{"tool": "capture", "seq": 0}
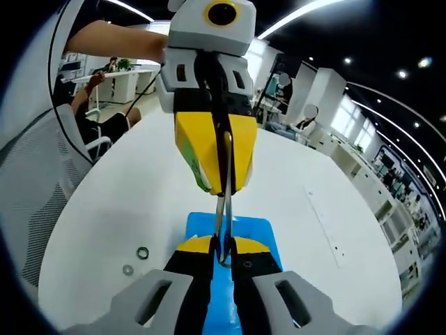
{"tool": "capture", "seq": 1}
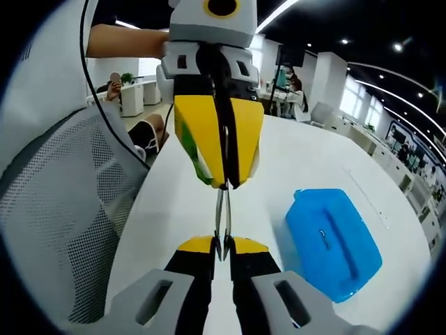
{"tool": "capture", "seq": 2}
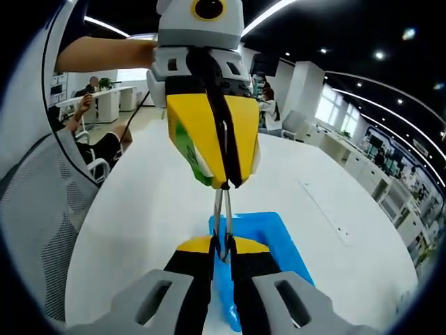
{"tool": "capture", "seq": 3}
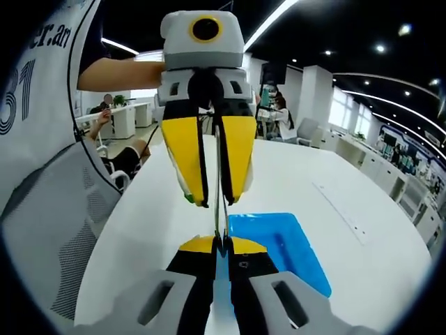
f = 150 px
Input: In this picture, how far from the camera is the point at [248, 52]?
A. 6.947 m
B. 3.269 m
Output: B
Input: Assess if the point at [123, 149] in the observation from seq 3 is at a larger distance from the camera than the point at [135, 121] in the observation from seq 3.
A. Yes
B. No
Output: B
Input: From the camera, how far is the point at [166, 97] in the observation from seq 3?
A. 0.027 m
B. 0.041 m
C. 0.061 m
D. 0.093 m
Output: D
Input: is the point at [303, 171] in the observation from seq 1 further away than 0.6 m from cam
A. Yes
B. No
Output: B
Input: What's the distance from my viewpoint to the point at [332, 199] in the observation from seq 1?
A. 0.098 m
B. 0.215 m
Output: B
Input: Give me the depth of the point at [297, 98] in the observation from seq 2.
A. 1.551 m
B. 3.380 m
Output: B
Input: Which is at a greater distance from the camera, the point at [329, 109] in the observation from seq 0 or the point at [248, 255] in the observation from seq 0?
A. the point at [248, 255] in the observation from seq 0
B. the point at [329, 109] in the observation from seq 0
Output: B
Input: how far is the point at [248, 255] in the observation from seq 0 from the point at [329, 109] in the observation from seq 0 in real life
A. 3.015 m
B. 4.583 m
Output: B
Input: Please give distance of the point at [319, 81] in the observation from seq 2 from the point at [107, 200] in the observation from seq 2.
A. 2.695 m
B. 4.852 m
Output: B
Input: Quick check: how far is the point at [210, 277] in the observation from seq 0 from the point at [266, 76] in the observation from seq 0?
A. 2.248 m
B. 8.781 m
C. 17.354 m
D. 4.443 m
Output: D
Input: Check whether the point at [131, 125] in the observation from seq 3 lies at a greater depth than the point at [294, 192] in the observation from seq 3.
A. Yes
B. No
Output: A
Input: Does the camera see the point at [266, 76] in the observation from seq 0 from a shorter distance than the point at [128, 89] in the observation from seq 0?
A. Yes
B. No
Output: B
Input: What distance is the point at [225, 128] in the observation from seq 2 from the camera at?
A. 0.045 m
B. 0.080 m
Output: B
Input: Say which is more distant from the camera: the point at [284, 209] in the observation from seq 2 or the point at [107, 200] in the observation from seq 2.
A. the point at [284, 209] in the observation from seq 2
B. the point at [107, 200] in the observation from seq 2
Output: A
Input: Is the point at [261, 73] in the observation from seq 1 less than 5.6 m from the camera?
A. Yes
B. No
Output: A
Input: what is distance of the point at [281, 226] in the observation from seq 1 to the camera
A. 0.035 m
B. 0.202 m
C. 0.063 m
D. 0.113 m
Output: B
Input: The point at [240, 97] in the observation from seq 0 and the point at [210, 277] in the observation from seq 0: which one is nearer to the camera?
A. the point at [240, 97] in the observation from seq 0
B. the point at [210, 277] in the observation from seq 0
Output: B
